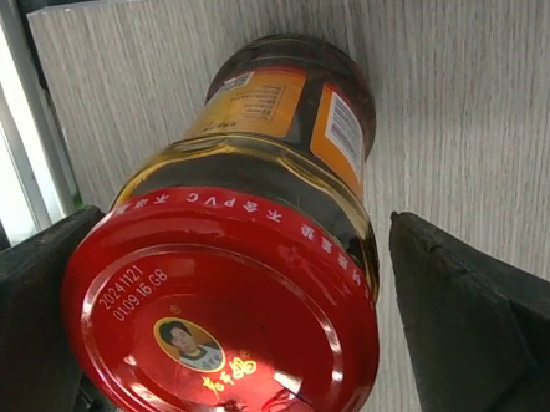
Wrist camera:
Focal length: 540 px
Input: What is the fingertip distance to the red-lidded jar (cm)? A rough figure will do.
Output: Approx. 5cm.
